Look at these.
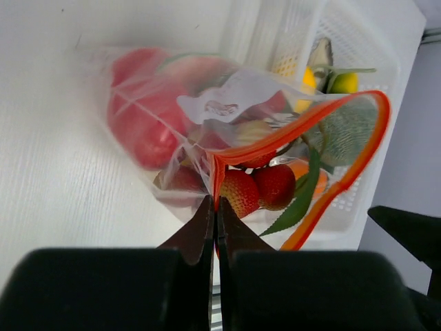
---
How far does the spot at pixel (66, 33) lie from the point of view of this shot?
Its depth is about 28.5 cm.
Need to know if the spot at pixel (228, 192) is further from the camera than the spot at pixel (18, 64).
no
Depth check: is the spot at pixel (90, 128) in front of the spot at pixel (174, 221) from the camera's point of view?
yes
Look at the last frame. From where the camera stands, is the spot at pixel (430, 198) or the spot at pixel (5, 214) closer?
Going with the spot at pixel (5, 214).
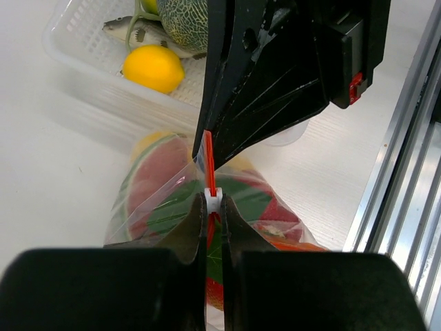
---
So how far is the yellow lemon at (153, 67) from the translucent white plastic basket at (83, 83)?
Around 15.0 cm.
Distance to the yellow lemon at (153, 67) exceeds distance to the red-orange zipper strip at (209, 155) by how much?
The gap is 21.4 cm.
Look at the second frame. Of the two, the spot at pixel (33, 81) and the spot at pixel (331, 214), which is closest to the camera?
Looks like the spot at pixel (331, 214).
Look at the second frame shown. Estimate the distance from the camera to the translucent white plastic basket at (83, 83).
Depth: 43.3 cm.
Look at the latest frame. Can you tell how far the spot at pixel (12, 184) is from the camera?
Looks like 39.6 cm.
